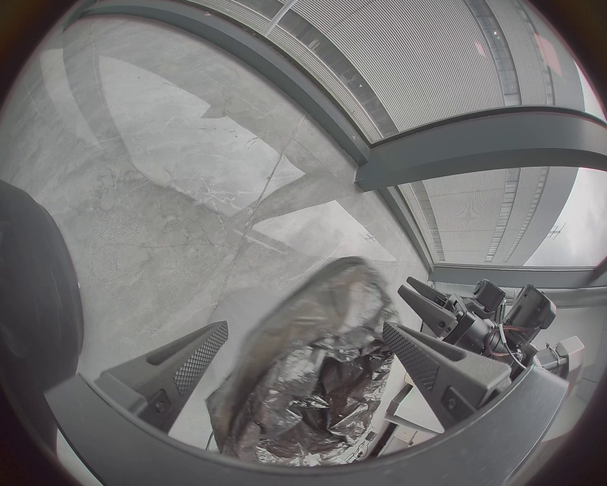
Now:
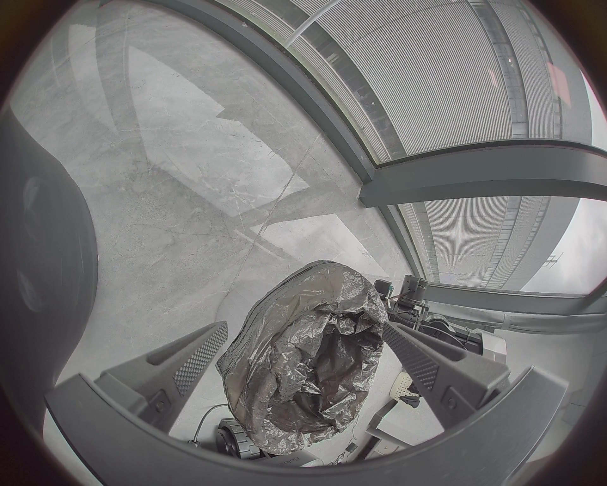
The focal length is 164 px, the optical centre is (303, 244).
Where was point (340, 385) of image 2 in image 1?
[349, 398]
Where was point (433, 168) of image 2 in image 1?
[433, 142]
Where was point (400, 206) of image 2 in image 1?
[400, 187]
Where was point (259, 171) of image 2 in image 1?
[236, 164]
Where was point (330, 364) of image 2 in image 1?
[337, 373]
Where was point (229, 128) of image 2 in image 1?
[197, 122]
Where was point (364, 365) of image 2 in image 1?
[375, 375]
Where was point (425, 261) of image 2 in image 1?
[429, 241]
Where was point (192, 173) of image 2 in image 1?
[160, 179]
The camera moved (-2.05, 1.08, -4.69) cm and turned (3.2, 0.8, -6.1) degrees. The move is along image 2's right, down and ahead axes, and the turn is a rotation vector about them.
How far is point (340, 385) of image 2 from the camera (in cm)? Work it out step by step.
Same point in image 1: (349, 398)
Lens distortion: too large to triangulate
Depth ≈ 21.0 cm
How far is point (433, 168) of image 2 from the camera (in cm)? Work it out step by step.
Same point in image 1: (433, 142)
Lens distortion: too large to triangulate
Depth ≈ 40.5 cm
